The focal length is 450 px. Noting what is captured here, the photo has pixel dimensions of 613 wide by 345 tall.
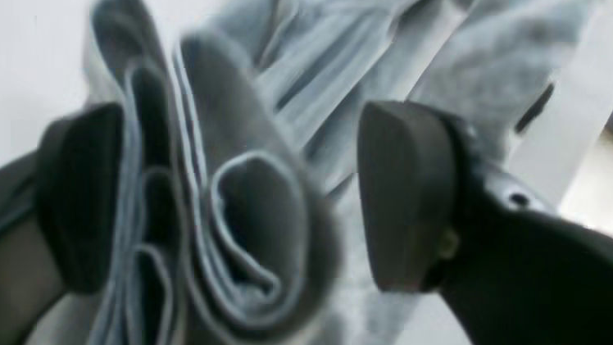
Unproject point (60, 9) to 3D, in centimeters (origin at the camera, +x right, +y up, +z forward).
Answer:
(-12.0, 7.9, 20.2)

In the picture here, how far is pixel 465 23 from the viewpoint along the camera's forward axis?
218mm

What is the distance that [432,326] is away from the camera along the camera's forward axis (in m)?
0.220

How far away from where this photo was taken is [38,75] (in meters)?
0.196

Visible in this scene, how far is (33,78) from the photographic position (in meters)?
0.196

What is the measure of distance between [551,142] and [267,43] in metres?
0.152

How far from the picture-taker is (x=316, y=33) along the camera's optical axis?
19.4 centimetres

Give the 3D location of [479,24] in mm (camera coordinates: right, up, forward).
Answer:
(81, 70, 220)

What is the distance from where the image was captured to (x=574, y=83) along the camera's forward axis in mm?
249

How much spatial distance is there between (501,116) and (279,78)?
10.4 centimetres

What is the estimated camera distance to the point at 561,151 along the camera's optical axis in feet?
0.787

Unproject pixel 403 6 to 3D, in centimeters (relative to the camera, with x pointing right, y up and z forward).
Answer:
(4.4, 7.7, 20.8)

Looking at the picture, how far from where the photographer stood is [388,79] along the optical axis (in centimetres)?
20.0

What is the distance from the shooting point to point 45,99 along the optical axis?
0.640 ft
